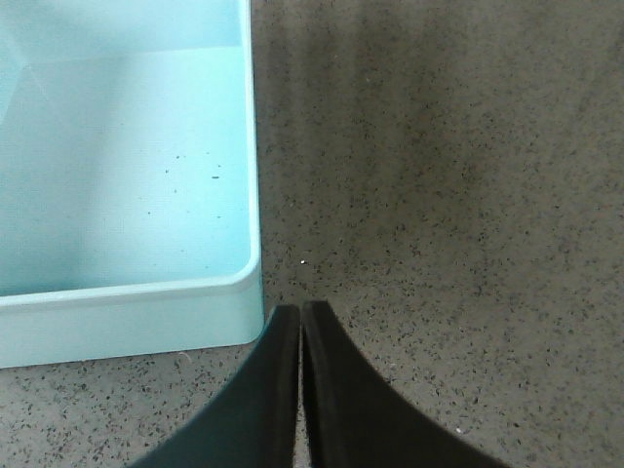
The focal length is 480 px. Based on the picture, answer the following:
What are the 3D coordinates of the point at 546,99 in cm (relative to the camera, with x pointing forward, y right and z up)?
(41.0, 19.9, 9.6)

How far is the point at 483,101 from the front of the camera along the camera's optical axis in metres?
0.412

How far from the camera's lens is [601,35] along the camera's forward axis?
455 mm

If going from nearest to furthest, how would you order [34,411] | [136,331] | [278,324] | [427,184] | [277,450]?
[277,450] < [278,324] < [136,331] < [34,411] < [427,184]

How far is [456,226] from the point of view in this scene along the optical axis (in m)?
0.341

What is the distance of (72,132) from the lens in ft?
1.324

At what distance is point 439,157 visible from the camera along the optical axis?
378 mm

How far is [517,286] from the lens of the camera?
31.4 centimetres

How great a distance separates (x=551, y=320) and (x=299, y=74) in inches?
11.39

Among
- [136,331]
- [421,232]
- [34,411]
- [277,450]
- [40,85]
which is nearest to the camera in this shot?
[277,450]

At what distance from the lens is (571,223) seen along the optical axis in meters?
0.339

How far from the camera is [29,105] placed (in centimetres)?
42.4

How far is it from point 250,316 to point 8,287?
0.605 feet

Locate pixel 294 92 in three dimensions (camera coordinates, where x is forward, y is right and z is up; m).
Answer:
(0.429, -0.016, 0.108)

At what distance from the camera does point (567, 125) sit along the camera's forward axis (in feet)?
1.288

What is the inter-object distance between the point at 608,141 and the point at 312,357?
382 mm

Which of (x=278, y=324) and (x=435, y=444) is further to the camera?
(x=278, y=324)

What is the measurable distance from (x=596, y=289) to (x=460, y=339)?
9.8 cm

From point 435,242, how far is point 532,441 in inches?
5.15

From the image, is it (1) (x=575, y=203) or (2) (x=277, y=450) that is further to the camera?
(1) (x=575, y=203)

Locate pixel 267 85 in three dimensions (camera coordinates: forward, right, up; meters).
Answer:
(0.435, -0.041, 0.116)

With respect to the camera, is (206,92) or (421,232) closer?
(421,232)

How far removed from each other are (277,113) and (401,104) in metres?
0.107
